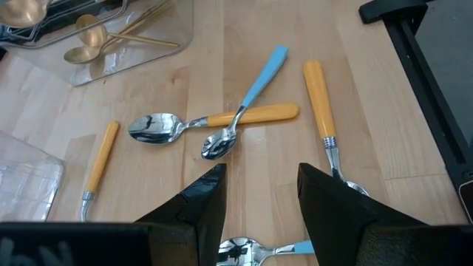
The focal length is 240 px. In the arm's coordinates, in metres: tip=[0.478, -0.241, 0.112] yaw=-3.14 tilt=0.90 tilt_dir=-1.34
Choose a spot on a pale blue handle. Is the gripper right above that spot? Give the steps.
Pale blue handle: pixel (278, 56)
Where the gripper would land: (287, 220)
Offset right in the picture ≈ 0.008 m (measured in the arm's xy plane; from this camera angle, the point appears left of the landing spot)
Offset up in the picture ≈ 0.179 m
Picture right, in the arm's axes = (cos(yaw), sin(yaw)) = (cos(-3.14), sin(-3.14)) = (-1.000, -0.002)
Picture up, in the arm's axes = (-sin(yaw), cos(yaw)) = (0.002, -1.000)
Move = offset right × picture right + offset up × picture up = 0.008 × (-1.000, -0.002) + 0.179 × (0.002, -1.000) = (-0.008, -0.179) m
Goal = tip + move = (0.478, -0.241) + (-0.008, -0.179) = (0.470, -0.420) m
Distance to move = √((-0.008)² + (-0.179)²) = 0.179 m
Lined up (within 0.02 m)? 0.179 ≥ 0.02, so no
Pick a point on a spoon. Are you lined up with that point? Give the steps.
Spoon: pixel (219, 143)
Where the gripper would land: (287, 220)
Offset right in the picture ≈ -0.056 m
Offset up in the picture ≈ 0.070 m
Picture right, in the arm's axes = (cos(yaw), sin(yaw)) = (cos(-3.14), sin(-3.14)) = (-1.000, -0.002)
Picture up, in the arm's axes = (-sin(yaw), cos(yaw)) = (0.002, -1.000)
Move = offset right × picture right + offset up × picture up = -0.056 × (-1.000, -0.002) + 0.070 × (0.002, -1.000) = (0.056, -0.070) m
Goal = tip + move = (0.478, -0.241) + (0.056, -0.070) = (0.534, -0.311) m
Distance to move = √(0.056² + (-0.070)²) = 0.090 m
Lined up (within 0.02 m)? 0.090 ≥ 0.02, so no
